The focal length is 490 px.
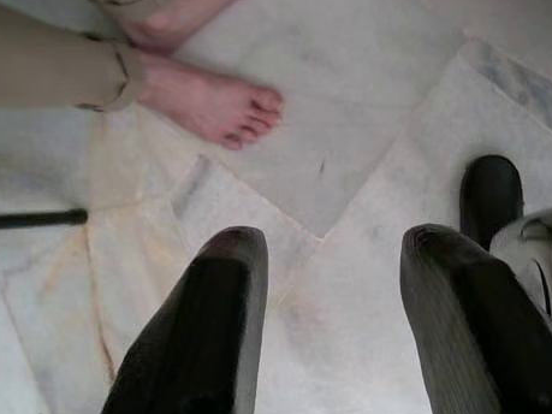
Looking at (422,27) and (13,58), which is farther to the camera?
(422,27)

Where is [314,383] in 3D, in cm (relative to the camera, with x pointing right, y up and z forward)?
(5.2, -24.1, 66.4)

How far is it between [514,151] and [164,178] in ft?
1.542

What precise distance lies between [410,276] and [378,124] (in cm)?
55.7

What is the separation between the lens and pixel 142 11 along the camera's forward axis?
20.88 inches

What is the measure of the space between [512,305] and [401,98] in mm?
591

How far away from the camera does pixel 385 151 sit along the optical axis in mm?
628

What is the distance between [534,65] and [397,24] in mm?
178

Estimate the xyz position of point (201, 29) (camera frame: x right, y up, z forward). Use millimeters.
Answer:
(-104, 246, 672)

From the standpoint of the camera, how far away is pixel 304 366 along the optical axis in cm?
66.6

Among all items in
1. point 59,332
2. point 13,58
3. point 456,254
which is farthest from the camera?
point 59,332

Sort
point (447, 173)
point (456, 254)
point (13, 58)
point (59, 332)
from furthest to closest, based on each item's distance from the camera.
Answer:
point (59, 332), point (447, 173), point (13, 58), point (456, 254)

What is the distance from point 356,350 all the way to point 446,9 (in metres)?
0.460

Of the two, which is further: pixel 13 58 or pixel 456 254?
pixel 13 58

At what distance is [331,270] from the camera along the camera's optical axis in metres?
0.650

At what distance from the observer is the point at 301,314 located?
2.175ft

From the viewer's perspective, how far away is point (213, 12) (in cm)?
64.7

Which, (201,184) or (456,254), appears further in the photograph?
(201,184)

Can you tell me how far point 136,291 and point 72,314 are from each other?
4.61 inches

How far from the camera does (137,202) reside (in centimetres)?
71.1

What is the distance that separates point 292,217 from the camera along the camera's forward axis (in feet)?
2.159

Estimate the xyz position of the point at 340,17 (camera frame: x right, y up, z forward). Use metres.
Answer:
(0.085, 0.251, 0.633)

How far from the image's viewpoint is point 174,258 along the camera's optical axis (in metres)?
0.701
